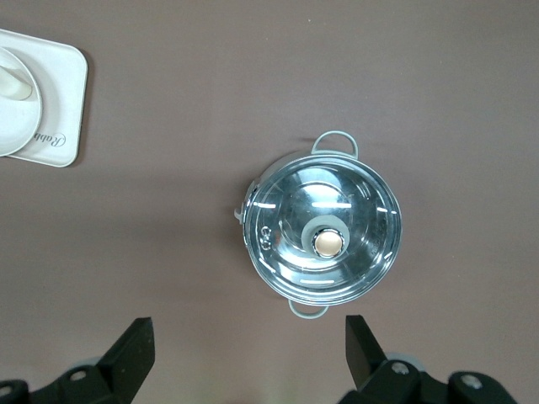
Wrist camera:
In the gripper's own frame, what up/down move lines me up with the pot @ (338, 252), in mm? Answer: It's 42 millimeters down in the gripper's frame.
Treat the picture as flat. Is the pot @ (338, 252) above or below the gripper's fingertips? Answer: The pot @ (338, 252) appears above the gripper's fingertips in the picture.
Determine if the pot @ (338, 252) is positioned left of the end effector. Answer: no
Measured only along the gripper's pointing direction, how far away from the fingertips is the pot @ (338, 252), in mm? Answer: About 287 millimeters, forward only.
